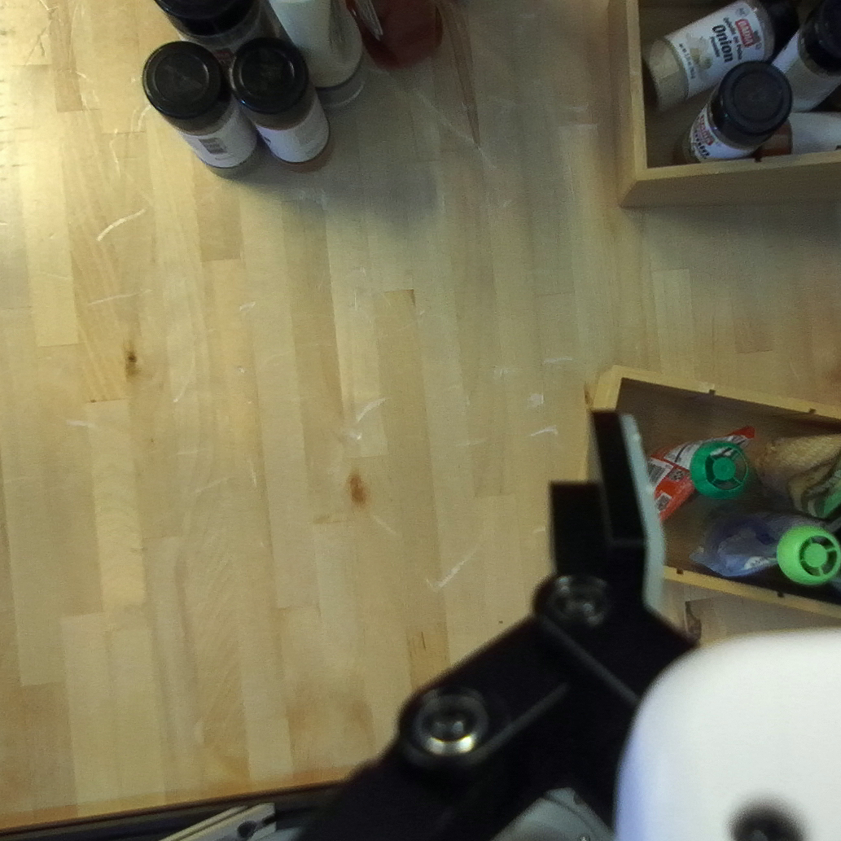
Could a parallel gripper set to 70 mm close around the bottle at (182, 84)? Write 1 for yes and 0 for no.
Answer: 1
Which object, the wooden box at (780, 178) or the bottle at (182, 84), has more distance to the camera?
Answer: The wooden box.
distance from the spice jar at (269, 77) to the wooden box at (780, 178)? Measure in mm.
Answer: 321 mm.
